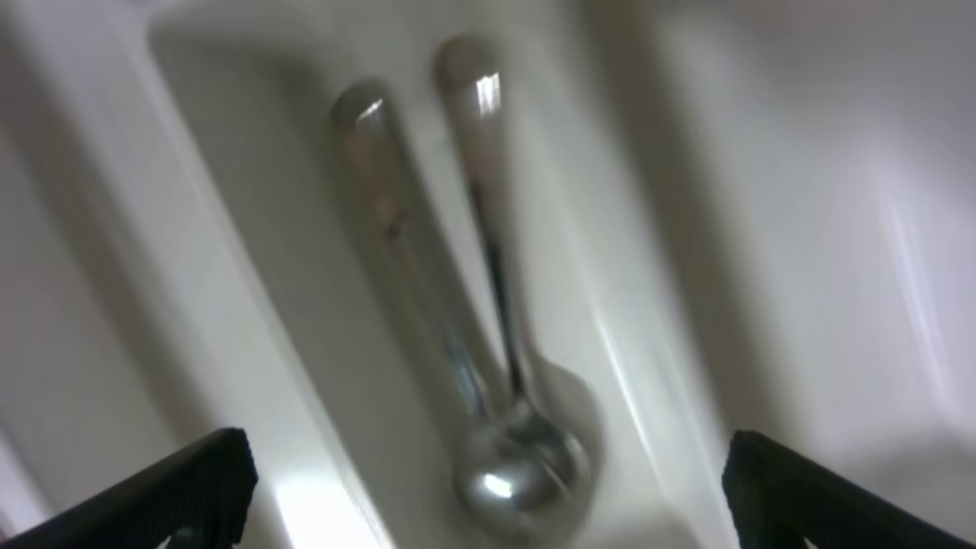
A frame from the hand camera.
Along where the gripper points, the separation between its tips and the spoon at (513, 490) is 0.064 metres.
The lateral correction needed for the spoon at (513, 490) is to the right.
